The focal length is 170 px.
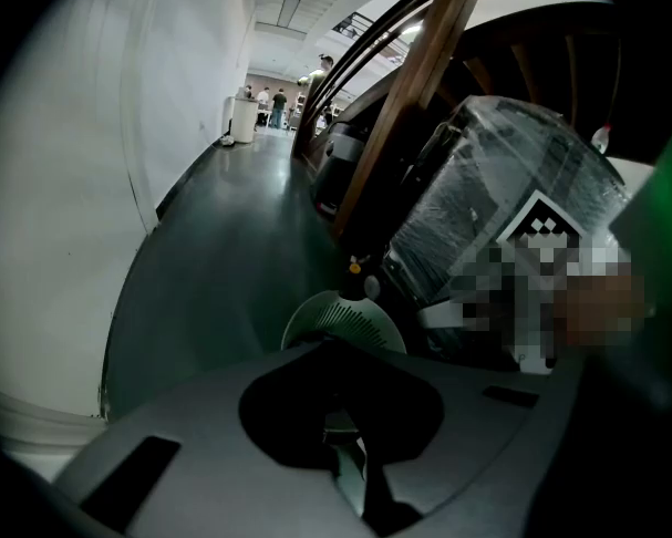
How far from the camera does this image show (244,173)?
1.39 metres

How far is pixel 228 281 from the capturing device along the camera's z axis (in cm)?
66.5

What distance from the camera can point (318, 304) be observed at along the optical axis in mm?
483

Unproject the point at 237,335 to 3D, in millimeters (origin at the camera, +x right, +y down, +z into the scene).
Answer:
(-362, 251, 544)

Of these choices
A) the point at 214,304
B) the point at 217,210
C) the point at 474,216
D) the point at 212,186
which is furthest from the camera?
the point at 212,186

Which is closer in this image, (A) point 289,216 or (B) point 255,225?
(B) point 255,225

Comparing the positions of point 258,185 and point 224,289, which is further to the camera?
point 258,185

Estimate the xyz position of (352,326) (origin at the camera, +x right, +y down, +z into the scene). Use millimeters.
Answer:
(60, 205, 582)

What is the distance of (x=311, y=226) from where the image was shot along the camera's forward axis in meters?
1.15

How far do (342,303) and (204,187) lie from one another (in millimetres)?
1406

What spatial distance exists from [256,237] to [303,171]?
4.751ft

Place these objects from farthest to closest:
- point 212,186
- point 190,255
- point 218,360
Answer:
point 212,186
point 190,255
point 218,360

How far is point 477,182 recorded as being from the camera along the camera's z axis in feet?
1.26

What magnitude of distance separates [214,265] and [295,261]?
1.330 feet

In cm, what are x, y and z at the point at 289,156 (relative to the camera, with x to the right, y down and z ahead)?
(-68.8, -167.4, 214.7)

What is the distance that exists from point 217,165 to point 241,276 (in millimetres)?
1512

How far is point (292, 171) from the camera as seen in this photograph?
5.839 ft

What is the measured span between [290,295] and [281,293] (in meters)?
0.04

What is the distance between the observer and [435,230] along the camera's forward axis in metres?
0.53

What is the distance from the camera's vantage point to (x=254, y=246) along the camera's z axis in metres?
0.85

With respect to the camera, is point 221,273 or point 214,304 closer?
point 214,304

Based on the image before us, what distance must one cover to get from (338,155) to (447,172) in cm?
80.7

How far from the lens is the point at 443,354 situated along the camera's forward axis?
55.9 cm
